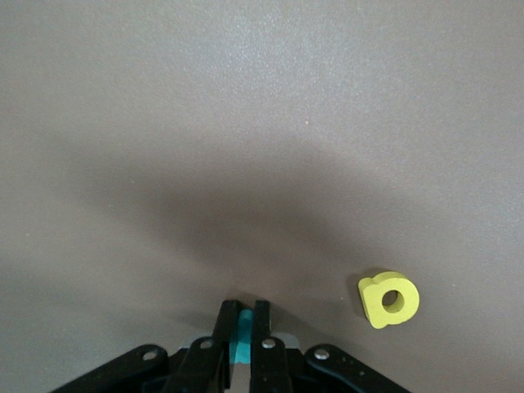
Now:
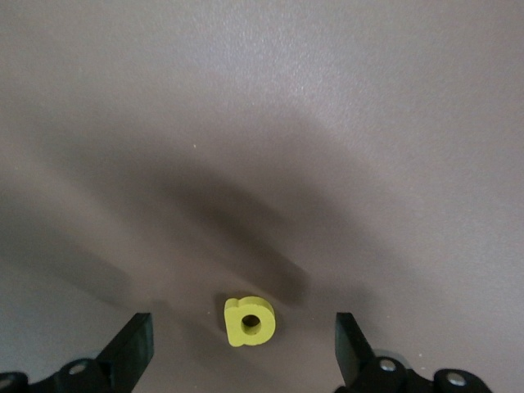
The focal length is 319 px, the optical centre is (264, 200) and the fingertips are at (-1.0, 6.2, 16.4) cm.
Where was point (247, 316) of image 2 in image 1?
[387, 292]
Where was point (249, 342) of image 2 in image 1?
[393, 321]
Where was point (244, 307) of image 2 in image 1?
[383, 283]
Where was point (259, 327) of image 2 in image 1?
[402, 302]
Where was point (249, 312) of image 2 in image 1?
[389, 287]
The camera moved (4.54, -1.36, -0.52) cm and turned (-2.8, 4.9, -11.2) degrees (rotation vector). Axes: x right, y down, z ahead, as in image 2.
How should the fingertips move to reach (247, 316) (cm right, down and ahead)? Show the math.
In image 1: (387, 292)
Lens distortion: small
Without the rotation = (387, 292) rotated by (2.8, -4.9, 11.2) degrees = (338, 292)
Parallax in x = 338 - 247 = 91 px
Pixels from centre = 338 - 264 = 74 px
Depth = (focal length * move right - pixels from centre * move ahead) / parallax = (319 * 4.54 - 74 * (-0.52)) / 91 = (1448.26 - (-38.48)) / 91 = 1486.74 / 91 = 16.3 cm
Right of the camera = (x - centre x) * depth / focal length = (247 - 264) * 16.3 / 319 = -0.9 cm
Down from the camera = (y - centre y) * depth / focal length = (316 - 200) * 16.3 / 319 = 5.9 cm
Offset = (right, down, depth) - fingertips = (-0.9, 5.9, 16.3) - (-1.0, 6.2, 16.4) = (0.1, -0.3, -0.1) cm
If I closed now, would that point be between the fingertips? yes
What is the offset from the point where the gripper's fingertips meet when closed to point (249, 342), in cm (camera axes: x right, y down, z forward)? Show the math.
In image 1: (393, 321)
Lens distortion: small
Without the rotation = (393, 321) rotated by (2.8, -4.9, 11.2) degrees = (337, 320)
Parallax in x = 337 - 249 = 88 px
Pixels from centre = 337 - 264 = 73 px
Depth = (focal length * move right - pixels from centre * move ahead) / parallax = (319 * 4.54 - 73 * (-0.52)) / 88 = (1448.26 - (-37.96)) / 88 = 1486.22 / 88 = 16.9 cm
Right of the camera = (x - centre x) * depth / focal length = (249 - 264) * 16.9 / 319 = -0.8 cm
Down from the camera = (y - centre y) * depth / focal length = (342 - 200) * 16.9 / 319 = 7.5 cm
Offset = (right, down, depth) - fingertips = (-0.8, 7.5, 16.9) - (-1.0, 6.2, 16.4) = (0.2, 1.3, 0.5) cm
If I closed now, would that point be between the fingertips? maybe
